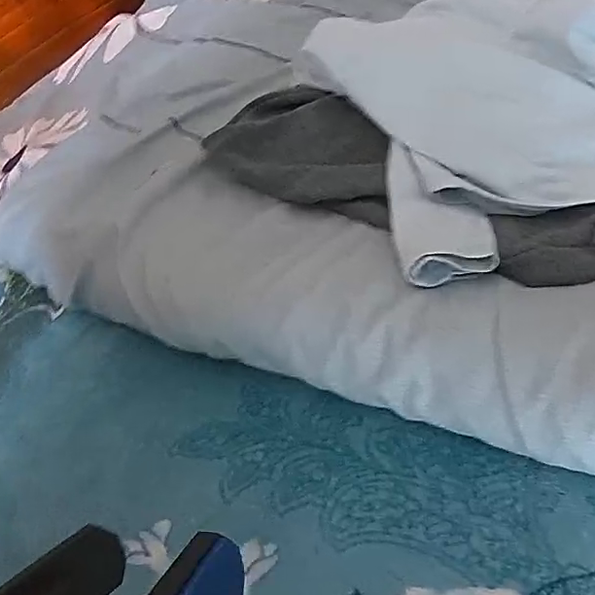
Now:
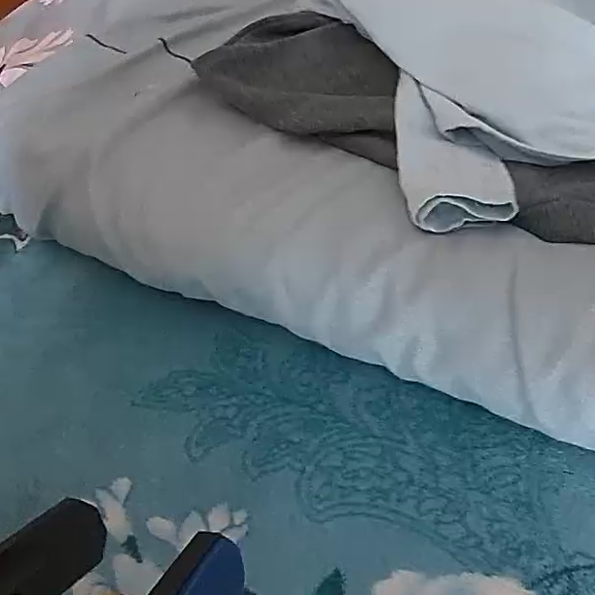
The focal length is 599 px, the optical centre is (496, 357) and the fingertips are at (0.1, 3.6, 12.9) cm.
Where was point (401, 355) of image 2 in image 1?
[403, 398]
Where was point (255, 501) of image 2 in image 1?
[282, 534]
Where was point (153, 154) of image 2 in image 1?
[172, 227]
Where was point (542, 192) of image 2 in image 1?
[523, 242]
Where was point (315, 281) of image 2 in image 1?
[326, 336]
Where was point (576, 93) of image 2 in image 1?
[550, 144]
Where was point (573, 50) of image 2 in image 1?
[547, 101]
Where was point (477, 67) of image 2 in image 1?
[458, 129]
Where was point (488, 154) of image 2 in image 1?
[473, 210]
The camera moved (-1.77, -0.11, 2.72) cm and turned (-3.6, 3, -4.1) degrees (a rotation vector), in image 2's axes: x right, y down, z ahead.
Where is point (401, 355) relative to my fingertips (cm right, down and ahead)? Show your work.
Same point in image 1: (403, 398)
Lens distortion: small
Corrected for the turn = (403, 398) rotated by (3.6, -3, 4.1) degrees = (369, 353)
Disparity in x = 369 - 401 = -32 px
Pixels from centre = 369 - 496 = -127 px
Depth = (focal length * move right - pixels from centre * move ahead) / disparity = (599 * (-1.77) - (-127) * 2.72) / (-32) = (-1060.23 - (-345.44)) / (-32) = -714.79 / (-32) = 22.3 cm
Right of the camera = (x - centre x) * depth / focal length = (401 - 496) * 22.3 / 599 = -3.5 cm
Down from the camera = (y - centre y) * depth / focal length = (355 - 357) * 22.3 / 599 = -0.1 cm
Offset = (right, down, depth) - fingertips = (-3.5, -0.1, 22.3) - (0.1, 3.6, 12.9) = (-3.6, -3.7, 9.4) cm
Would the fingertips close on that exact spot? no
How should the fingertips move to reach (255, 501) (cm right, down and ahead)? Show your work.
Same point in image 1: (282, 534)
Lens distortion: too large to triangulate
Depth ≈ 21.9 cm
Right of the camera ≈ -9.6 cm
Down from the camera ≈ 5.7 cm
Offset = (right, down, depth) - fingertips = (-9.6, 5.7, 21.9) - (0.1, 3.6, 12.9) = (-9.7, 2.1, 9.0) cm
Would the fingertips close on that exact spot? no
